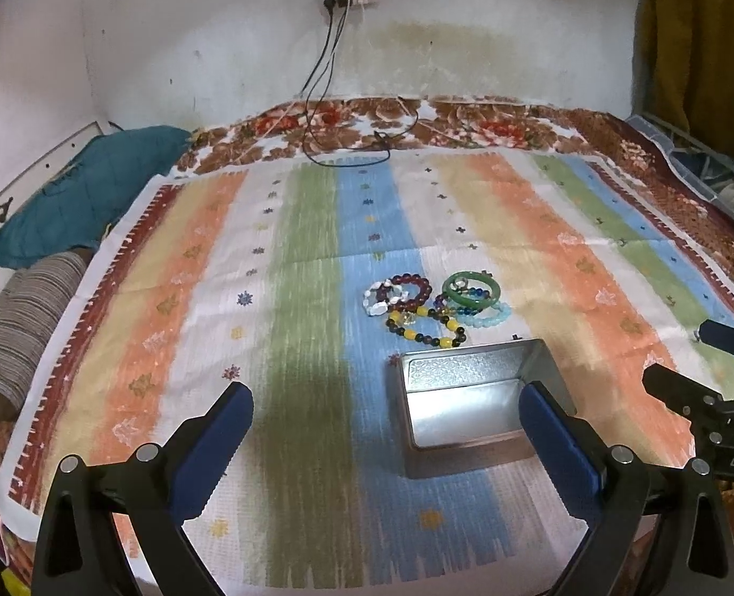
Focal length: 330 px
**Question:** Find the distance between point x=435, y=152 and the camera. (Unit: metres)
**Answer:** 0.762

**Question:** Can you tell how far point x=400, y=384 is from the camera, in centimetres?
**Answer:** 26.5

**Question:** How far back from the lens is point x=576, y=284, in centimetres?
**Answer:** 41.6

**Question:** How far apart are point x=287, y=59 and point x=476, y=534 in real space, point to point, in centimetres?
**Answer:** 117.1

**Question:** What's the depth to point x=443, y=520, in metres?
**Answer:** 0.220

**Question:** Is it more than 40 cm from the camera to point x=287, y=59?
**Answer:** yes

